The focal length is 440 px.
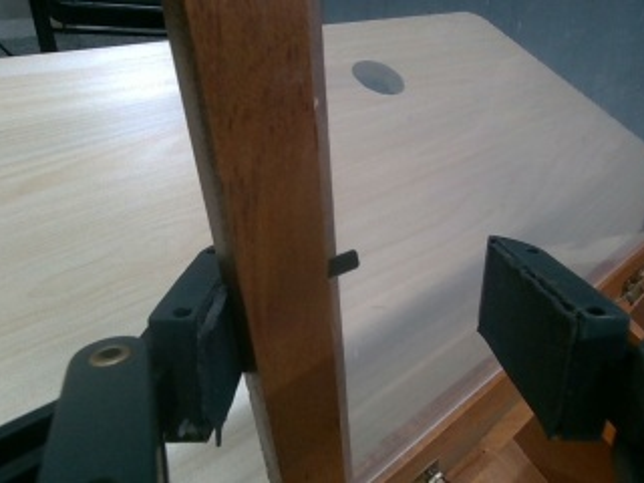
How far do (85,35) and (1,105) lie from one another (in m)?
0.716

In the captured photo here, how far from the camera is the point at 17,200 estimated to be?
22.4 centimetres

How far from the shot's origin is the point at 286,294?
0.072m

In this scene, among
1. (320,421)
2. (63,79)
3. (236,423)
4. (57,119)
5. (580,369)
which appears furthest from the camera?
(63,79)

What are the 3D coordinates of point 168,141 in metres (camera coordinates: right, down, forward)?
(-0.097, -0.063, 0.276)

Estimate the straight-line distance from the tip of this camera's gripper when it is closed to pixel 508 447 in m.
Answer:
0.163

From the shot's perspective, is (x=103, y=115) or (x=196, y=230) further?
(x=103, y=115)

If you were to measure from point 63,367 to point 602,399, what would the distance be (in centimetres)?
19.5

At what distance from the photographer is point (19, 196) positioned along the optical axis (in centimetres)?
22.6

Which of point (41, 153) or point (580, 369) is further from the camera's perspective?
point (41, 153)

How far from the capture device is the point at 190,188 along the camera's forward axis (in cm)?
25.9

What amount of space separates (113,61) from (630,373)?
342mm

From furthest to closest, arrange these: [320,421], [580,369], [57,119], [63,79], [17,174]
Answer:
[63,79] → [57,119] → [17,174] → [320,421] → [580,369]

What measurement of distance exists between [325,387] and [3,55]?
1.369 meters

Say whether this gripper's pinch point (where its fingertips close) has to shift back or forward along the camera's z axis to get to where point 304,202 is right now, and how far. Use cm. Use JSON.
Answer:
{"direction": "back", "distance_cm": 4.6}

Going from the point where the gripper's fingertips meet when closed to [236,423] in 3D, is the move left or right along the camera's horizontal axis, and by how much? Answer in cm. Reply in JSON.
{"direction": "left", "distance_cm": 4.8}

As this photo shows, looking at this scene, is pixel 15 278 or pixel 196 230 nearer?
pixel 15 278

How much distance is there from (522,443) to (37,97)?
0.339 meters

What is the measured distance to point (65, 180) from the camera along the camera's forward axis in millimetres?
239

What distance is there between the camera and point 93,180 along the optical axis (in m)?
0.244

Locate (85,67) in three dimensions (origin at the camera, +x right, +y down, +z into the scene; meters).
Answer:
(-0.160, -0.118, 0.295)

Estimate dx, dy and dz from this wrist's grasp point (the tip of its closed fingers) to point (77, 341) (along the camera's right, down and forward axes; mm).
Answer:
(-118, 36, 79)

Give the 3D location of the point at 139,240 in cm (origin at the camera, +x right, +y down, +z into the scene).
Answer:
(-9.5, -0.1, 22.9)

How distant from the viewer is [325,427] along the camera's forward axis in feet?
0.294

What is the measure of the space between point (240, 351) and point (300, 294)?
1.6 centimetres

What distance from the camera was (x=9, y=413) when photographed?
17.0 centimetres

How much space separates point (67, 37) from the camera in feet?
2.773
